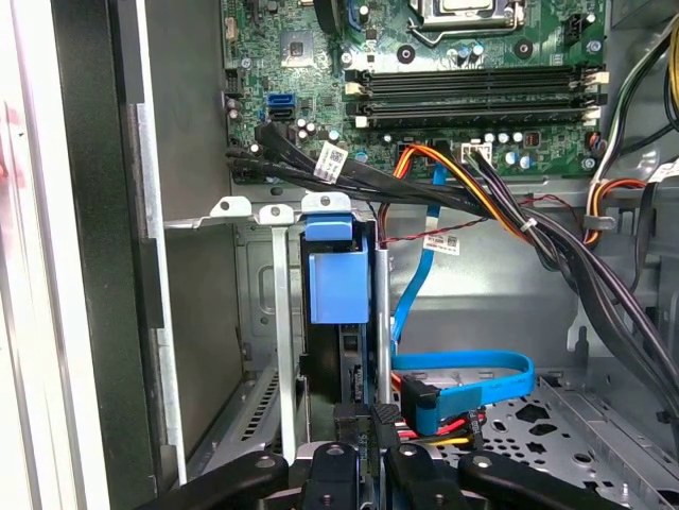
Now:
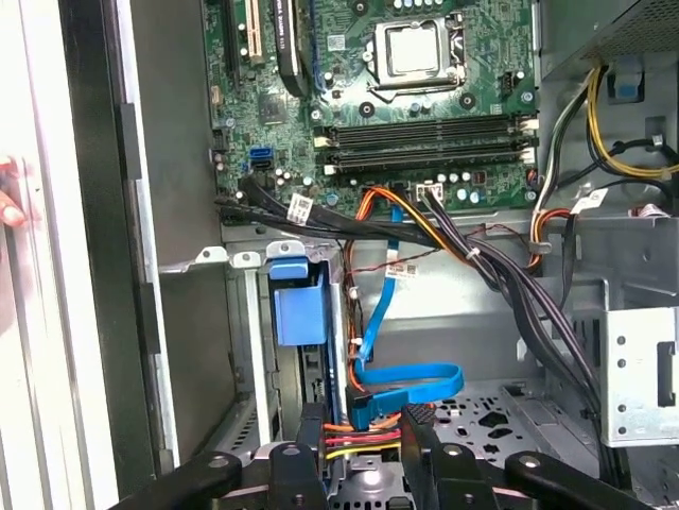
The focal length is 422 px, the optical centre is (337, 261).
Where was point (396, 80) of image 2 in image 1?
[442, 19]
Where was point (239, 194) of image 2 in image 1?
[254, 148]
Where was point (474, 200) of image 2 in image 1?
[524, 165]
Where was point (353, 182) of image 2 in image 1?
[387, 138]
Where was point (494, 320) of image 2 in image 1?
[535, 303]
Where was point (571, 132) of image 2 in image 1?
[641, 91]
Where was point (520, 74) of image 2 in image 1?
[590, 18]
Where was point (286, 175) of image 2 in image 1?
[310, 127]
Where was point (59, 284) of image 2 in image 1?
[47, 243]
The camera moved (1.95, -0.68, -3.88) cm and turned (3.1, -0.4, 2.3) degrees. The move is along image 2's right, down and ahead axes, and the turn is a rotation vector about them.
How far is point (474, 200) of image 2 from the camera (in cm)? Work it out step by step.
Match in image 1: (524, 165)
Lens distortion: small
Corrected for the turn = (524, 165) rotated by (-3.1, 0.4, -2.3) degrees = (522, 181)
Disparity in x = 522 - 474 = 48 px
Pixels from centre = 522 - 337 = 185 px
Depth = (focal length * move right - pixels from centre * move ahead) / disparity = (422 * 1.95 - 185 * (-3.88)) / 48 = (822.9 - (-717.8)) / 48 = 1540.7 / 48 = 32.1 cm
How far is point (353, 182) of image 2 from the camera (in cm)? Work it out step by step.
Match in image 1: (387, 138)
Lens distortion: small
Corrected for the turn = (387, 138) rotated by (-3.1, 0.4, -2.3) degrees = (385, 160)
Disparity in x = 385 - 353 = 32 px
Pixels from centre = 385 - 337 = 48 px
Depth = (focal length * move right - pixels from centre * move ahead) / disparity = (422 * 1.95 - 48 * (-3.88)) / 32 = (822.9 - (-186.24)) / 32 = 1009.14 / 32 = 31.5 cm
